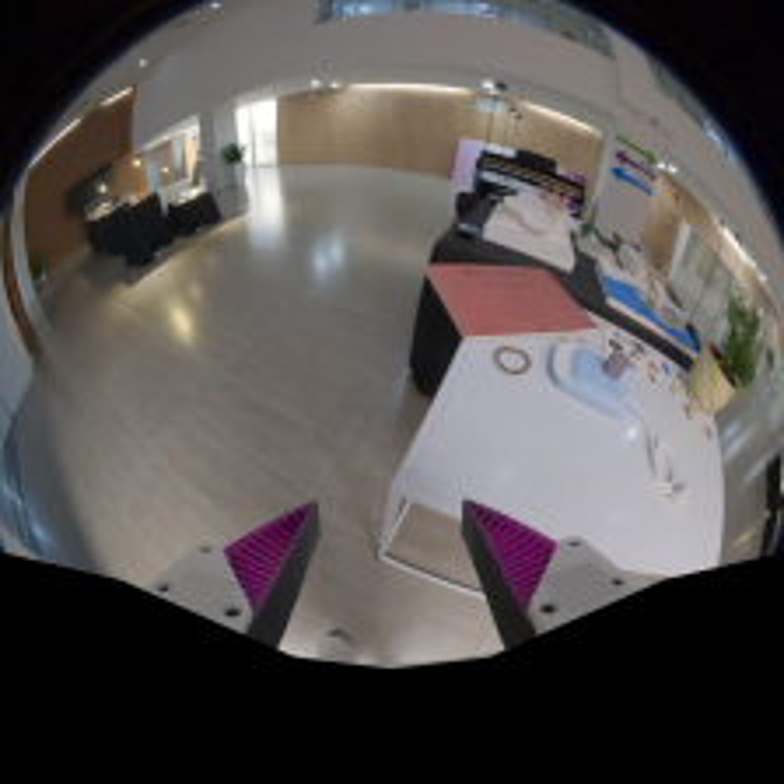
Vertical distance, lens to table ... 37 cm.
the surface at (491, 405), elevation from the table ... 0 cm.
